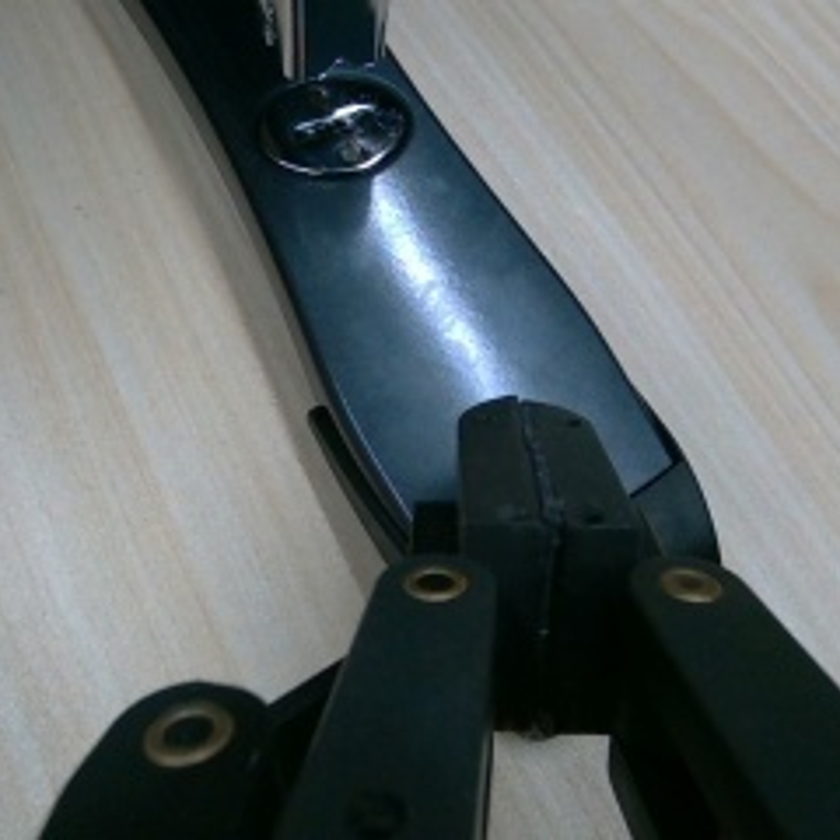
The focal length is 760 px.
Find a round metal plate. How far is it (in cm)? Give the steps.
Pixel: (327, 124)
Endpoints: (264, 122), (407, 122)
Size in pixels = 407 - 264 = 143 px
True size ≈ 2.6 cm
Distance from the camera = focal length · true size / size in pixels = 760 · 2.6 / 143 = 13.8 cm
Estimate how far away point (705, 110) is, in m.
0.17
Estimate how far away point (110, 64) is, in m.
0.16
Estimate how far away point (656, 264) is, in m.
0.15
